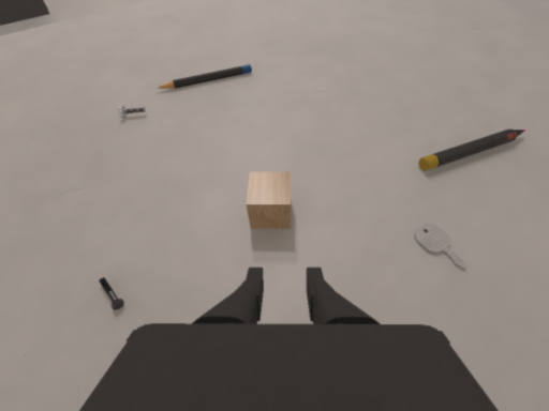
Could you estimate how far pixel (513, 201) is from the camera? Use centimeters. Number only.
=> 27.2
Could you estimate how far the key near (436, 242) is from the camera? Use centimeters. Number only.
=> 24.6
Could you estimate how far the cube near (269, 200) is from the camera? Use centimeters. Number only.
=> 23.8
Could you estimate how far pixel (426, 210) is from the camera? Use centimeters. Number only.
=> 27.0
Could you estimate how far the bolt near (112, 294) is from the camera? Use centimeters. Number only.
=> 22.6
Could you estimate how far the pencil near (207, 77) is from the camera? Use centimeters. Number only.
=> 40.6
